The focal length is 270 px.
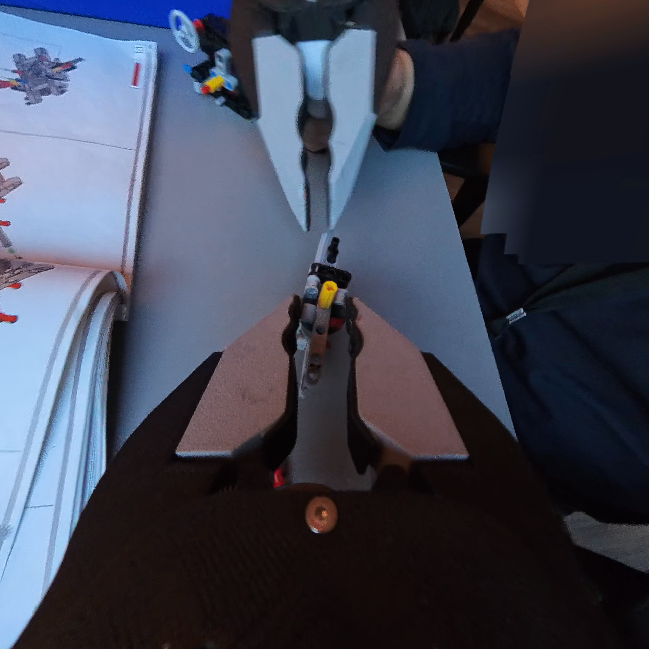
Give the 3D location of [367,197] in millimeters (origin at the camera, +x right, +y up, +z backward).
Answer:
(43, 126, -271)

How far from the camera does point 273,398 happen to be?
3.05 inches

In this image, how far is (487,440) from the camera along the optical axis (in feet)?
0.218

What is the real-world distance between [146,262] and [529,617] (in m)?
0.228

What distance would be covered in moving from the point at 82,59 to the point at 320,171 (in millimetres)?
214

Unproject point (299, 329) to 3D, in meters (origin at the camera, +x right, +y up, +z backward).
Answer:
(-0.014, -0.003, -0.148)

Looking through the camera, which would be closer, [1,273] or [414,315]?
[1,273]

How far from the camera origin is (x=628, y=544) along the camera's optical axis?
3.179 ft

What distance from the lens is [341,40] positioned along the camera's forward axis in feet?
0.473

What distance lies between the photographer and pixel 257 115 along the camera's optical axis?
0.153m

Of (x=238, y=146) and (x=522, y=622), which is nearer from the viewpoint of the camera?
(x=522, y=622)

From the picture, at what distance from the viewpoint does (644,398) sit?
0.660 feet

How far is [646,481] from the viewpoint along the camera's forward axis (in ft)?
0.718

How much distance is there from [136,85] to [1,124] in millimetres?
102

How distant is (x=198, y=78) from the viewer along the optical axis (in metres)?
0.238

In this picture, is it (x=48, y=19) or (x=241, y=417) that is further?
(x=48, y=19)

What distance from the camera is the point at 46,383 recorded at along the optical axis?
12.3 cm

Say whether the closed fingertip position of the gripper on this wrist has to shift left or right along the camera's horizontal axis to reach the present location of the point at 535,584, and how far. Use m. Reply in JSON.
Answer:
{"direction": "right", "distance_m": 0.033}

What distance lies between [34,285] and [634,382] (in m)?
0.383

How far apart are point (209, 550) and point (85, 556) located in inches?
0.91

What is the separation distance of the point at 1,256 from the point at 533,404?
40.7 cm

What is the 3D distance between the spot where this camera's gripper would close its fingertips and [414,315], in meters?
0.114

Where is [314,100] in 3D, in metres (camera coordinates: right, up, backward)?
(-0.007, 0.151, -0.183)

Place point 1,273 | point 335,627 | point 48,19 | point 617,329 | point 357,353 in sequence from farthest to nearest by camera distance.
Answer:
point 48,19 → point 617,329 → point 1,273 → point 357,353 → point 335,627

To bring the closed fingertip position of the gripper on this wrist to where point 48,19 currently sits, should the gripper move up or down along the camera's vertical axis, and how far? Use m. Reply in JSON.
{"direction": "up", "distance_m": 0.253}

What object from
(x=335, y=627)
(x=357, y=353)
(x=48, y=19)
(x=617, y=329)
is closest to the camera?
(x=335, y=627)

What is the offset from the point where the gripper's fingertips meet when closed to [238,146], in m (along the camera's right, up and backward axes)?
(-0.078, 0.146, -0.095)
